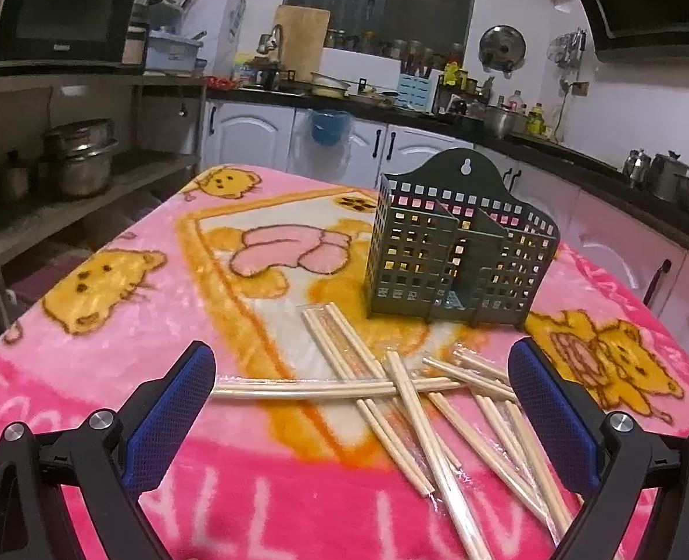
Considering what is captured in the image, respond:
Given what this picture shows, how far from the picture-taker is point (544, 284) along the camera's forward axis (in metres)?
0.46

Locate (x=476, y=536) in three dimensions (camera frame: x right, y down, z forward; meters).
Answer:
(0.067, 0.137, 0.143)

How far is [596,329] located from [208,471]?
1.430ft

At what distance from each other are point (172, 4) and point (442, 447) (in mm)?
1692

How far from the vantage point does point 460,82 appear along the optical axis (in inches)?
67.29

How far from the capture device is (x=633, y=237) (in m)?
0.54

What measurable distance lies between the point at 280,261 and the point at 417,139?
4.168 feet

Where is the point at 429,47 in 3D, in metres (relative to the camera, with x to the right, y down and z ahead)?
(0.504, -1.378, 1.766)

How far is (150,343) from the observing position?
24.4 centimetres

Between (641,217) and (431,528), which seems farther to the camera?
(641,217)

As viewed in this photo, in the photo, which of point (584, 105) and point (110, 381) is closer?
point (110, 381)

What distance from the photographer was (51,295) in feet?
0.83

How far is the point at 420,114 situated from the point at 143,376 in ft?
5.25

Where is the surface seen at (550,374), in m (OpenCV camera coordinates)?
(0.057, 0.028, 0.086)

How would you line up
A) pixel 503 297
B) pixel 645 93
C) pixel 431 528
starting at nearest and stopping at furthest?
1. pixel 431 528
2. pixel 503 297
3. pixel 645 93

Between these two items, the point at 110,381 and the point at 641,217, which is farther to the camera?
the point at 641,217

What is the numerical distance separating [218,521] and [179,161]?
1480mm

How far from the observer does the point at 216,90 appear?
1.35 metres

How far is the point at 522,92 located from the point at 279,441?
2.27 meters

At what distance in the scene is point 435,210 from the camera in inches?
13.62

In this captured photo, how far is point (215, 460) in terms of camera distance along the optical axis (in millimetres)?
175

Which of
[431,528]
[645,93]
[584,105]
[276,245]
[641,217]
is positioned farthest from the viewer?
[584,105]

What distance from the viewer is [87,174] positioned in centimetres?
76.8
